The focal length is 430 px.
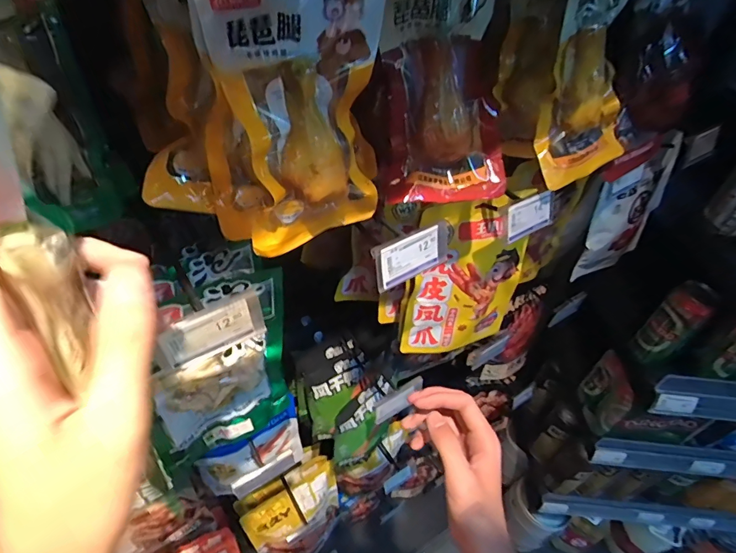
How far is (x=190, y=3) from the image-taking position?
0.256 meters

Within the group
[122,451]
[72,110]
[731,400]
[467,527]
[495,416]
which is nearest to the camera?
[122,451]

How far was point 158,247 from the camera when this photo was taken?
1.470 ft

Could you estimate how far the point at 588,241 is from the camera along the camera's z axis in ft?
2.400

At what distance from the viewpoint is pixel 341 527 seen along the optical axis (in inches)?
51.50

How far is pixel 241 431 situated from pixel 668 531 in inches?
51.63

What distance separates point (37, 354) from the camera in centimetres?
16.2

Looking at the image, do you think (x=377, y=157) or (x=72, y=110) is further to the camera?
(x=377, y=157)

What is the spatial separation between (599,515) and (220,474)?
1.023 meters

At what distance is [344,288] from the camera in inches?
26.60

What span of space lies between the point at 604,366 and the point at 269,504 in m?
0.737

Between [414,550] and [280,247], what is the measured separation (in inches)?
52.05

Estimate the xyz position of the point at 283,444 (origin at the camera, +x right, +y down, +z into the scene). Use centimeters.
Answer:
(-14.3, 28.3, 72.5)

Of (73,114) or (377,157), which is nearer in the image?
(73,114)

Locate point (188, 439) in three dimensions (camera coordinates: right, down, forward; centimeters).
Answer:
(-20.2, 18.4, 48.5)

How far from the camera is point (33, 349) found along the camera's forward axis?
0.161 m

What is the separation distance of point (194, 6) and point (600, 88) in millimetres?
362

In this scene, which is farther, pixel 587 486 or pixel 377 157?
pixel 587 486

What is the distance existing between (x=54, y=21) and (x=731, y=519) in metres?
1.621

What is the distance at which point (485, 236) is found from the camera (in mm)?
538

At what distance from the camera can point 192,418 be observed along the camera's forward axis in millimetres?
482

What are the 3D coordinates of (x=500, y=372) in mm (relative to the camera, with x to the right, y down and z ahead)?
(295, 214, 961)

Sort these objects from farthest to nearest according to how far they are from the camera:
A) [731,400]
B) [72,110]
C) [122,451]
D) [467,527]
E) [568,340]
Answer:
[568,340]
[731,400]
[467,527]
[72,110]
[122,451]
